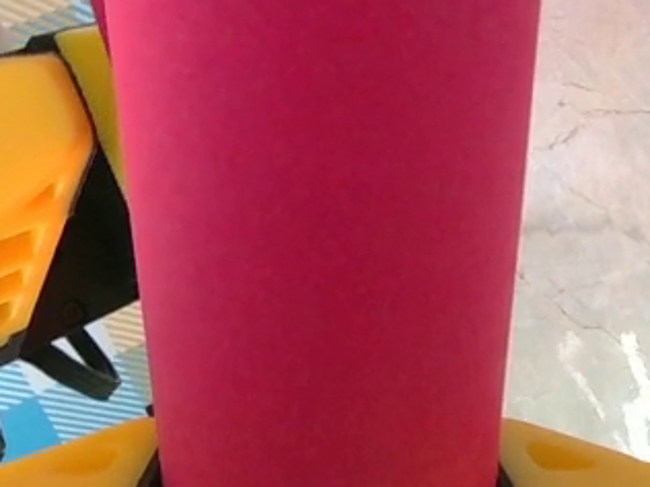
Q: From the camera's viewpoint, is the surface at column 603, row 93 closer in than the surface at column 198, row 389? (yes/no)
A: no
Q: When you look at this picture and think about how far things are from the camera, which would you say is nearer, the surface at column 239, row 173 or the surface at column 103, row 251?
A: the surface at column 239, row 173
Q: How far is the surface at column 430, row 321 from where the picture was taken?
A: 5.9 cm
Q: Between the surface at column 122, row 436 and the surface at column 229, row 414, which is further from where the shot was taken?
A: the surface at column 122, row 436
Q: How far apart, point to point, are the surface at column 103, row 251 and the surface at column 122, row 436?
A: 10.9 cm
